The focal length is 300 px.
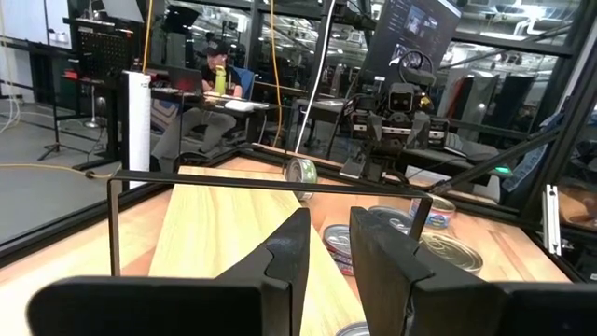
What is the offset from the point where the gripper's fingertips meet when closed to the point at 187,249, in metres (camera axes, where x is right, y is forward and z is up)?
(-0.128, 0.202, -0.062)

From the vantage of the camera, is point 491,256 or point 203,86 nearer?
point 491,256

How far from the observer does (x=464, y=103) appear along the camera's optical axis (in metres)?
3.262

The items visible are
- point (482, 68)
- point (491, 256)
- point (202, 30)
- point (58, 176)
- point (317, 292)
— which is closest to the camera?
point (317, 292)

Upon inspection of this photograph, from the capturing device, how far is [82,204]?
1971 millimetres

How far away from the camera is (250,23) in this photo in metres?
3.353

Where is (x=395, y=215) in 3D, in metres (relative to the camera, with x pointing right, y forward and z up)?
(0.170, 0.547, -0.079)

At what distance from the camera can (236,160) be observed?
78.1 cm

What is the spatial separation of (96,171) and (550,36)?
14.143 ft

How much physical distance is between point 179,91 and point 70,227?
1982mm

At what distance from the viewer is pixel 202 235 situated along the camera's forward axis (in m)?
0.343

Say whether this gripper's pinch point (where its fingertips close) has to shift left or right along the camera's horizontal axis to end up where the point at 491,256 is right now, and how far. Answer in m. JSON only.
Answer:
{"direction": "right", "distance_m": 0.324}

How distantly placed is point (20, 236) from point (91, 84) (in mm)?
2296

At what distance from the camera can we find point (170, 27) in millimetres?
3520

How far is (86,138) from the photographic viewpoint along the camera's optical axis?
10.381ft

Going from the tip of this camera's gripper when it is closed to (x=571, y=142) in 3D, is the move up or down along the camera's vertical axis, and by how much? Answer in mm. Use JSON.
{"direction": "up", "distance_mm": 78}

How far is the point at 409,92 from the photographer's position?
0.572 metres

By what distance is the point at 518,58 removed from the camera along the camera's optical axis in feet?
9.859

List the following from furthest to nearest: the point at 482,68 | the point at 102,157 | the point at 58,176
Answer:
the point at 482,68 > the point at 102,157 > the point at 58,176

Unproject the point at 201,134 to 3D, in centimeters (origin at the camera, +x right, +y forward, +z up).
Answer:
(-97.4, 294.4, 35.5)

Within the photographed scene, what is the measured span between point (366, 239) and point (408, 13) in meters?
1.179

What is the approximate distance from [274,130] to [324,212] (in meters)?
2.113

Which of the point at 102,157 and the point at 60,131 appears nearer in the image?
the point at 102,157

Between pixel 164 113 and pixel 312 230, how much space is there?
11.007 ft

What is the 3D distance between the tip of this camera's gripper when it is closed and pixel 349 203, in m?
0.534

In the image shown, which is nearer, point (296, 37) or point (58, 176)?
point (58, 176)

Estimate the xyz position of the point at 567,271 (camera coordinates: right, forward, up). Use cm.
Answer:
(46.4, 52.1, -17.4)
